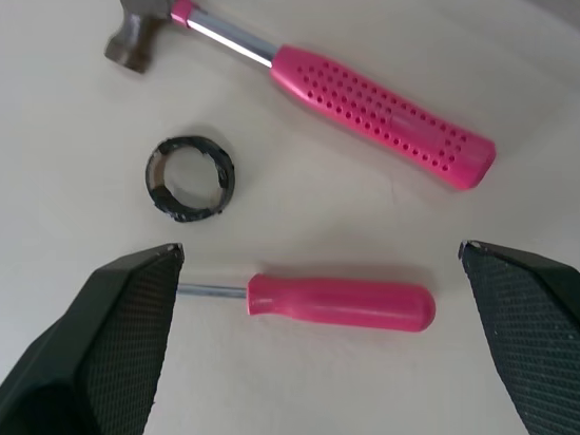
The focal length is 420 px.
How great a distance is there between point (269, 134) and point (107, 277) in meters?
0.144

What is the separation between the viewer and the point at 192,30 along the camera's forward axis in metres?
0.204

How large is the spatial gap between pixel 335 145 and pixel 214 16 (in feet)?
0.274

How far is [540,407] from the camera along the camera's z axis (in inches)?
2.82

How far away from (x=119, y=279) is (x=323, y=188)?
0.142 meters

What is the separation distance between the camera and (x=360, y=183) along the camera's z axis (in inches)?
7.84

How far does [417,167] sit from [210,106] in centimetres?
10.5

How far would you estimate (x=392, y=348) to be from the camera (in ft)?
0.655

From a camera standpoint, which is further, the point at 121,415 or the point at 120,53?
the point at 120,53

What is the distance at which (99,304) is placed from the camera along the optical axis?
65mm

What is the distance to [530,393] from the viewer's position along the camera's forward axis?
74 millimetres

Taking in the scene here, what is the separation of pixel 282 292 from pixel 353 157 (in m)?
0.072

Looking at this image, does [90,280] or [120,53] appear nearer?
[90,280]

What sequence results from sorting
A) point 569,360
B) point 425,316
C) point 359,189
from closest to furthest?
1. point 569,360
2. point 425,316
3. point 359,189

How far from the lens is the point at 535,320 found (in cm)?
7.2

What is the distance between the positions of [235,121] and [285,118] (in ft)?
0.082

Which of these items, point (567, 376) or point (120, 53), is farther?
point (120, 53)

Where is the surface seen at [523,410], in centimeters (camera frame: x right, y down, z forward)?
(4.4, 3.6, 7.7)

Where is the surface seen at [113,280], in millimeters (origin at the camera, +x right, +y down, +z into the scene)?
(-30, 11, 71)

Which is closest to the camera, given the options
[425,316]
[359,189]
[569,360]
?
[569,360]

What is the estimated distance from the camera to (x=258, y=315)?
20.8cm

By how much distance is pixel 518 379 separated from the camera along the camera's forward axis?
0.078 m

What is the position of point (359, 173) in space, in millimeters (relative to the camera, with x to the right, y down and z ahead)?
(32, -21, 199)
